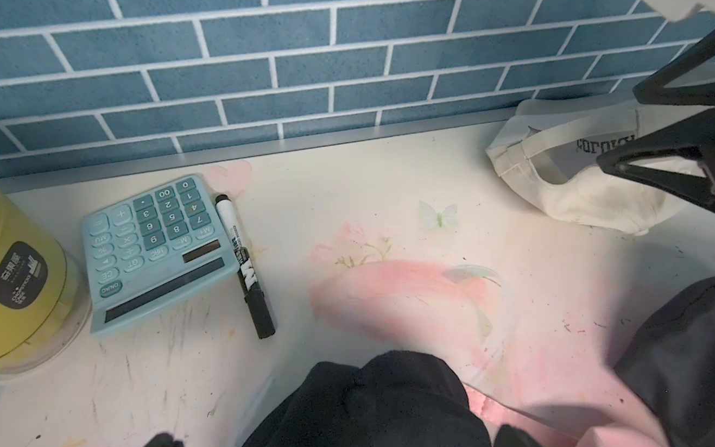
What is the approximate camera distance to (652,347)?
0.296m

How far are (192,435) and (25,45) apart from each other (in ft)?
1.107

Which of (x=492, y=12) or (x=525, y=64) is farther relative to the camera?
(x=525, y=64)

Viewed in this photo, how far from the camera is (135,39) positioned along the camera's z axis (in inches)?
12.61

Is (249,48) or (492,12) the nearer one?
(249,48)

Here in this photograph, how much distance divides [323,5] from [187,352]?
0.312m

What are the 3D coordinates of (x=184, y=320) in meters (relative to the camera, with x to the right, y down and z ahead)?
(-0.153, 0.080, 0.312)

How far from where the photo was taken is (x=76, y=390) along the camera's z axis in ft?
0.907

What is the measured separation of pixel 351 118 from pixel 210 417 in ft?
1.085

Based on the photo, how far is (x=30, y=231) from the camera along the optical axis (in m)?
0.246

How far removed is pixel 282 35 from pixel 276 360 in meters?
0.281

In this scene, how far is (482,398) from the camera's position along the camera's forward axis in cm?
29.8

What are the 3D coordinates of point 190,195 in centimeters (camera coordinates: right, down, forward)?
(-16.8, -2.6, 35.7)

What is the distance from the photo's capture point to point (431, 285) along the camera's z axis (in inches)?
13.58

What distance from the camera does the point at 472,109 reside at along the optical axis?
0.497 meters

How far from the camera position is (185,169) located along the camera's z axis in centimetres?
39.6

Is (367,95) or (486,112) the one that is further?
(486,112)

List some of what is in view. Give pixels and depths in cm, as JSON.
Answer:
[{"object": "pale floral tabletop", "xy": [392, 195], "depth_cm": 39.7}]
